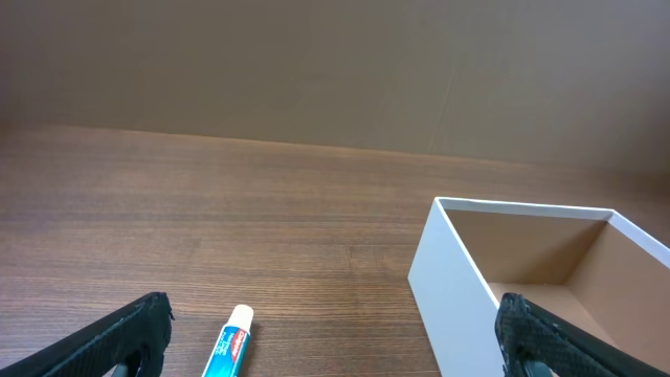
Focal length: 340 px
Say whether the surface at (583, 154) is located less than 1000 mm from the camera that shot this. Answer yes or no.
Yes
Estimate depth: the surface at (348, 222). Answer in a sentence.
The scene depth at the surface at (348, 222) is 427 mm.
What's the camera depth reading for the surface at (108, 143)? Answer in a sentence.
The distance between the lens and the surface at (108, 143) is 522 mm.
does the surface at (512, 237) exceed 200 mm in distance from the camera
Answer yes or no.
Yes
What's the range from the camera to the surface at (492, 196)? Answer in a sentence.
The camera sees the surface at (492, 196) at a depth of 541 mm.
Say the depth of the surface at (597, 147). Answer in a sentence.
The surface at (597, 147) sits 682 mm from the camera.
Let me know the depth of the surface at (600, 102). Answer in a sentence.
From the look of it, the surface at (600, 102) is 631 mm from the camera.
